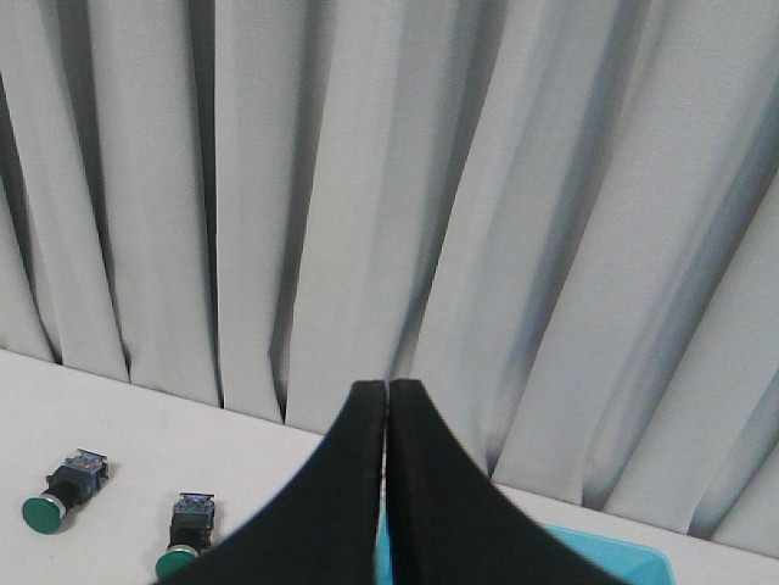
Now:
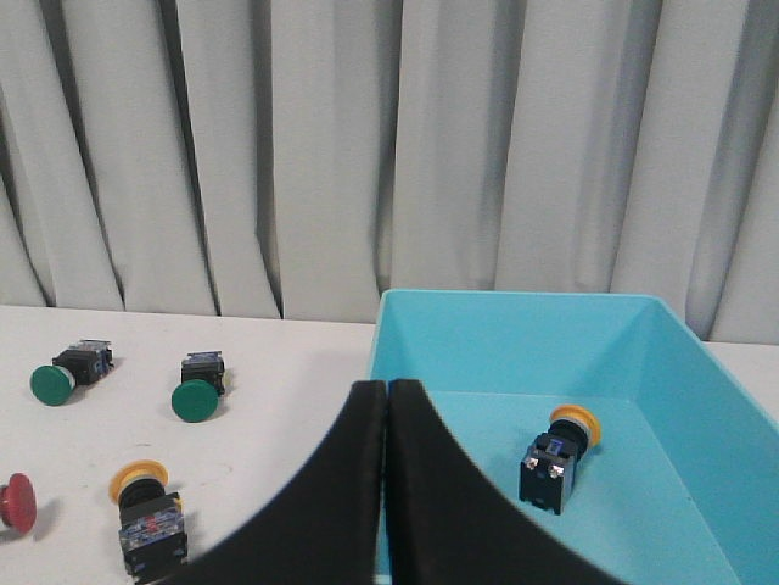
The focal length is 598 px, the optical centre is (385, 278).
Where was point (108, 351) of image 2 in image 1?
[104, 466]
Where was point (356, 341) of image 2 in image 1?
hidden
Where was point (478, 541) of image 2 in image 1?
on the gripper
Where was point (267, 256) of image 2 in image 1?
[277, 369]
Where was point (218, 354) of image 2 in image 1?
[210, 497]
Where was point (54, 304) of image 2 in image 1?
[61, 361]
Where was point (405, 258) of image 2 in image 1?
hidden
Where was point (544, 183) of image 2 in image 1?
[577, 373]
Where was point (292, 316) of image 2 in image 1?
[294, 424]
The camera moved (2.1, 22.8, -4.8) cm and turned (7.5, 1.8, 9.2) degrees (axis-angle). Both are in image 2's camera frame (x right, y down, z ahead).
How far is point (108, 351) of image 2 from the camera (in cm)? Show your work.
In image 1: (104, 466)
Lens distortion: small
With the camera's turn undone = (104, 466) rotated by (-7.5, -1.8, -9.2) degrees = (107, 608)
Disparity in y = 608 − 351 = 257 px
Pixels from centre = 608 − 278 = 330 px
Depth = (focal length × move down − pixels from centre × move ahead) / disparity = (598 × 22.8 − 330 × (-4.8)) / 257 = (13634.4 − (-1584)) / 257 = 15218.4 / 257 = 59.2 cm
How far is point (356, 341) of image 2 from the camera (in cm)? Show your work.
In image 1: hidden, so can't triangulate
Estimated depth ≈ 66.1 cm
